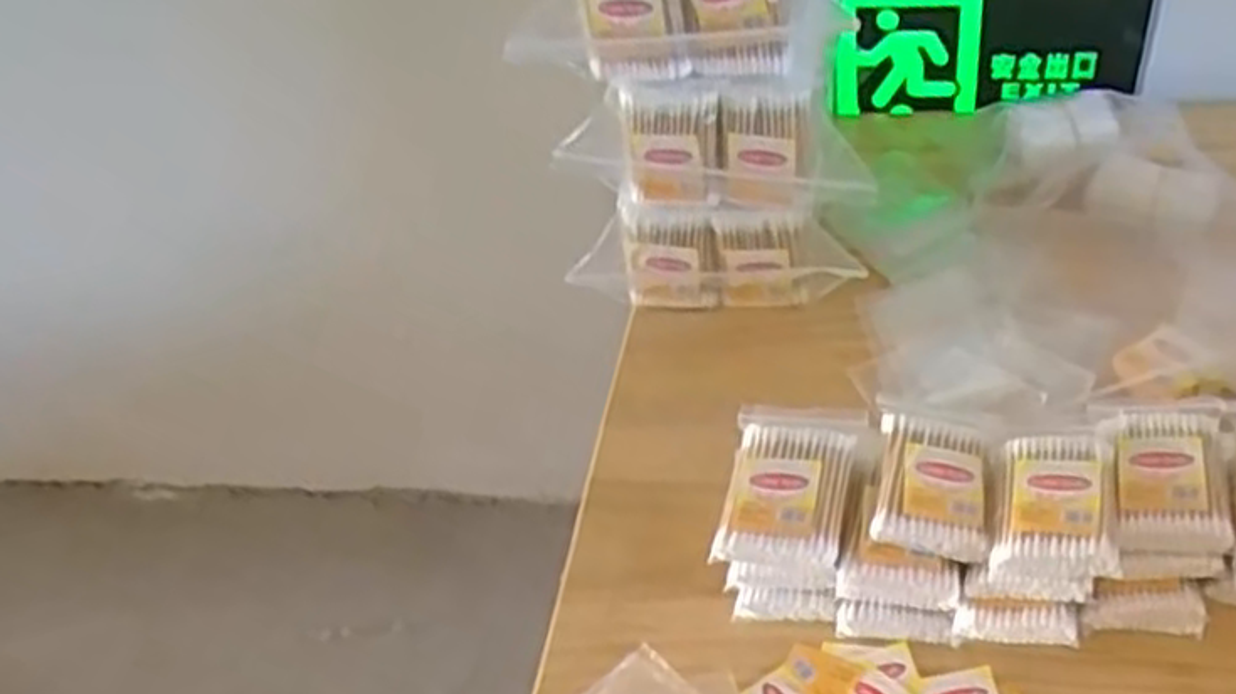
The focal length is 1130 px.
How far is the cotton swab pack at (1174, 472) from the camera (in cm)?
53.9
